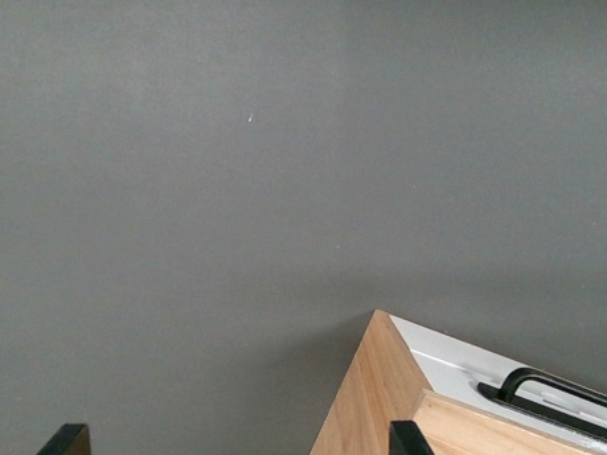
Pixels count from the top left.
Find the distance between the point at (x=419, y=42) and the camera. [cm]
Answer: 54.8 cm.
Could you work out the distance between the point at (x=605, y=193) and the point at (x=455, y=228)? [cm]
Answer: 16.5 cm.
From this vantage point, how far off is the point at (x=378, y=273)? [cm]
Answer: 58.6 cm.
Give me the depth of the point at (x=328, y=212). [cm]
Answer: 57.2 cm.
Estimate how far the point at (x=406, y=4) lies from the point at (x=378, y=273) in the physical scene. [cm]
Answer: 28.2 cm.
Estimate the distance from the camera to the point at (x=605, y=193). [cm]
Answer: 58.0 cm.
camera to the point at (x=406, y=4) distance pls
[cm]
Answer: 54.2 cm.
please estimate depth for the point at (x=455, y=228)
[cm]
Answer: 58.0 cm.
